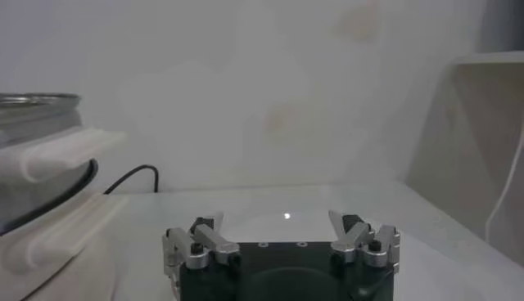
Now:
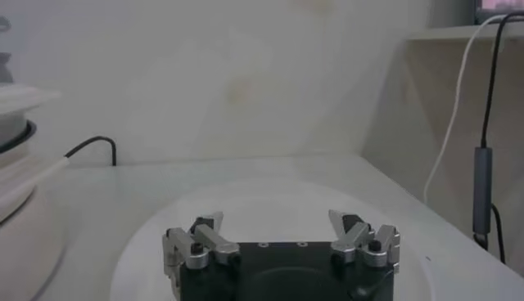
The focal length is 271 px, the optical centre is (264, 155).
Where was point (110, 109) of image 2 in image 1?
[155, 138]
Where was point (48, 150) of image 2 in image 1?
[97, 178]
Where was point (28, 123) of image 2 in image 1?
[91, 161]
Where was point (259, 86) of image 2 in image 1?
[300, 114]
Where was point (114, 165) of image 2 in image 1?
[156, 192]
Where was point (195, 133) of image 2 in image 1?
[235, 162]
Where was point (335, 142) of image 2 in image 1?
[377, 171]
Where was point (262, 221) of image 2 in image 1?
hidden
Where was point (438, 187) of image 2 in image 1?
[492, 219]
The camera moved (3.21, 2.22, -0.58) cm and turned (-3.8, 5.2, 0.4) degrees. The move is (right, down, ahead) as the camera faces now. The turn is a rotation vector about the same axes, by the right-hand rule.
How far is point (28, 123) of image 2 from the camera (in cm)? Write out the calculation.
Match in image 1: (91, 161)
Lens distortion: small
Without the rotation = (91, 161) rotated by (3.8, -5.2, -0.4) degrees = (54, 144)
Disparity in x = 54 - 28 = 26 px
Pixels from centre = 54 - 264 = -210 px
Depth = (focal length · move right - pixels from centre · move ahead) / disparity = (271 · 3.21 - (-210) · (-0.58)) / 26 = (869.91 - 121.8) / 26 = 748.11 / 26 = 28.8 cm
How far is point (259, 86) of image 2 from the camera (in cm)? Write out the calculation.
Match in image 1: (300, 114)
Lens distortion: small
Without the rotation = (300, 114) rotated by (3.8, -5.2, -0.4) degrees = (275, 96)
Disparity in x = 275 - 259 = 16 px
Pixels from centre = 275 - 264 = 11 px
Depth = (focal length · move right - pixels from centre · move ahead) / disparity = (271 · 3.21 - 11 · (-0.58)) / 16 = (869.91 - (-6.38)) / 16 = 876.29 / 16 = 54.8 cm
